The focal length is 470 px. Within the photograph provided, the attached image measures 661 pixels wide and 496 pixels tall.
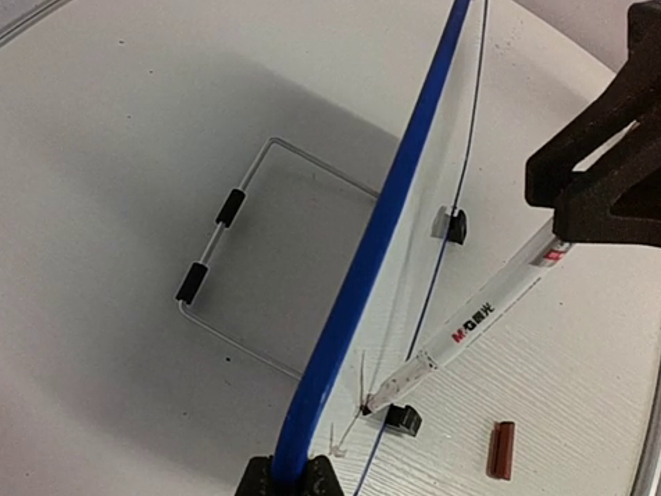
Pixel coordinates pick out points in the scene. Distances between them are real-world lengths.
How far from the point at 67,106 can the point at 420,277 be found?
12.59 inches

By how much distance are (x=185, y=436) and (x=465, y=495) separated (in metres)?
0.19

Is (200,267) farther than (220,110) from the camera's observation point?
No

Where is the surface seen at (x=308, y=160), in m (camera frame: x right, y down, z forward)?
(-0.017, -0.070, 0.375)

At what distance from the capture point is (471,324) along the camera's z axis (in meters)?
0.14

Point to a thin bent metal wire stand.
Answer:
(229, 207)

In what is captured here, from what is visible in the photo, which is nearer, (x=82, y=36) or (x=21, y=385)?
(x=21, y=385)

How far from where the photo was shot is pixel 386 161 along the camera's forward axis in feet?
1.30

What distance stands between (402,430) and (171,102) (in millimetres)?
311

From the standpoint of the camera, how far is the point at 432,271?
353 mm

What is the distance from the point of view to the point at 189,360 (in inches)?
11.19

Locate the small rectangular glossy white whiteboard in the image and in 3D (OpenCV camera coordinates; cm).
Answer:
(396, 185), at (1.6, -1.5, 11.2)

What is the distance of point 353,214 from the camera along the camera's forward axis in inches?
14.27

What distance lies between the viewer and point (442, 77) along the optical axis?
13.4 centimetres

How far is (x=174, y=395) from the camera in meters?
0.27

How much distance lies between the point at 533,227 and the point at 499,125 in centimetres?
11.9

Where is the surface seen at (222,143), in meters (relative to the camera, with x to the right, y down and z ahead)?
(-0.085, -0.083, 0.363)

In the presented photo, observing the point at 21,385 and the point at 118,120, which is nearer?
the point at 21,385

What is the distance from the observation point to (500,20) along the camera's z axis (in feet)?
1.87
